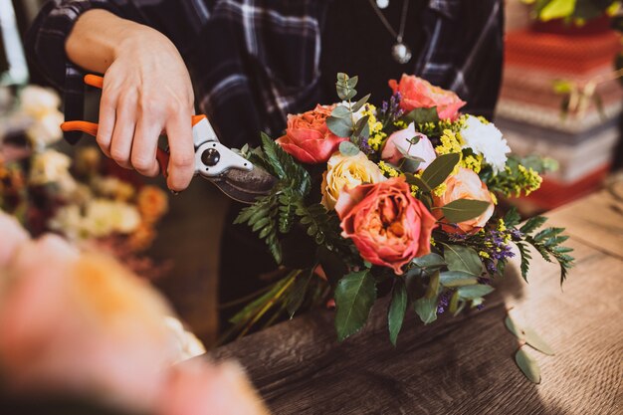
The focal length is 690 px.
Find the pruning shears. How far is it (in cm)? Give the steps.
Location: (206, 158)
Edge pixels: (63, 122), (272, 188)
Span in pixels = sqrt((272 - 63)^2 + (188 - 122)^2) = 219 px
Physical span: about 20.8 cm
Distance = focal length * physical span / span in pixels = 690 * 20.8 / 219 = 65.5 cm
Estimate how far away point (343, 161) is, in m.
0.61
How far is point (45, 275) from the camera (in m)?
0.32
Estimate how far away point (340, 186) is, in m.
0.59
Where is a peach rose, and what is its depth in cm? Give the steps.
Location: (386, 222)
Edge pixels: (341, 192), (429, 252)
Span in pixels = sqrt((429 - 341)^2 + (252 - 192)^2) = 107 px
Physical span: about 8.8 cm
Distance = focal length * physical span / span in pixels = 690 * 8.8 / 107 = 56.7 cm
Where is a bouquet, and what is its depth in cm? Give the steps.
Location: (391, 208)
Edge pixels: (236, 220), (537, 187)
Span in pixels = sqrt((537 - 236)^2 + (220 - 187)^2) = 303 px
Physical span: about 27.2 cm
Distance = focal length * physical span / span in pixels = 690 * 27.2 / 303 = 61.9 cm
